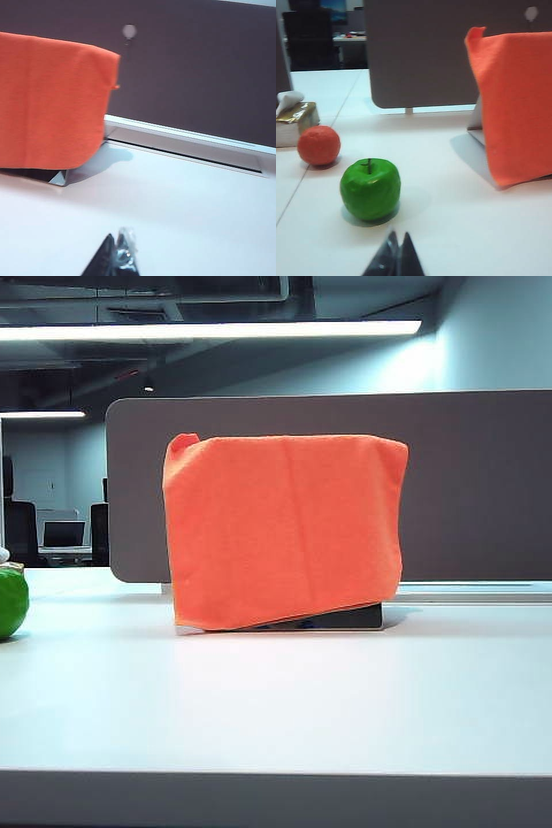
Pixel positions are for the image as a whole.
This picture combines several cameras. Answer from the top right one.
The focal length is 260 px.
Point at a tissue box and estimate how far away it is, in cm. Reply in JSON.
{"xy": [284, 123], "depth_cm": 53.6}
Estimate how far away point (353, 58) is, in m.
3.287
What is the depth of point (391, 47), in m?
0.651
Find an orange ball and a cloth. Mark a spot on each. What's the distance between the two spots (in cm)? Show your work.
Orange ball: at (318, 145), depth ≈ 44.8 cm
Cloth: at (540, 103), depth ≈ 41.0 cm
Gap across the image ≈ 36.8 cm
Depth gap = 44.8 - 41.0 = 3.8 cm
Total distance = √(gap across the image² + depth gap²) = √(36.8² + 3.8²) = 37.0 cm
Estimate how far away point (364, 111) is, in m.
0.765
